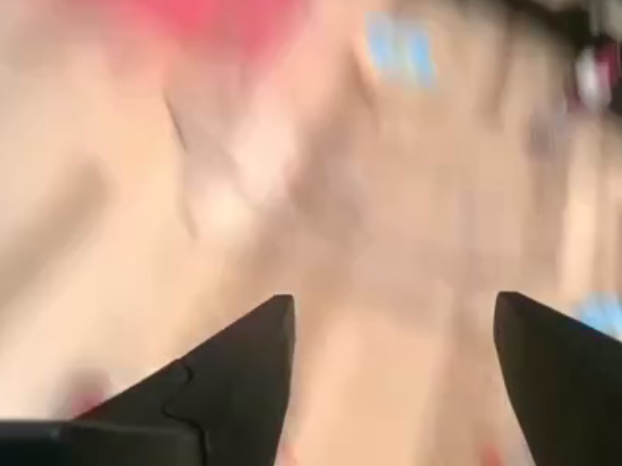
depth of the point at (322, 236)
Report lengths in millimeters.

399 mm from the camera.

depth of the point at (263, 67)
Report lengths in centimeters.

Maybe 47.1 cm.

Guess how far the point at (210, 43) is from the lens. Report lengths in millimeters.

Approximately 467 mm.

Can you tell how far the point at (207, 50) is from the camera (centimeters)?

Somewhere near 46.1 cm.

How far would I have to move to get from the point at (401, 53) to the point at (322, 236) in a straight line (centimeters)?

About 25.4 cm apart.

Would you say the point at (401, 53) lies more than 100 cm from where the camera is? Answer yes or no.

no

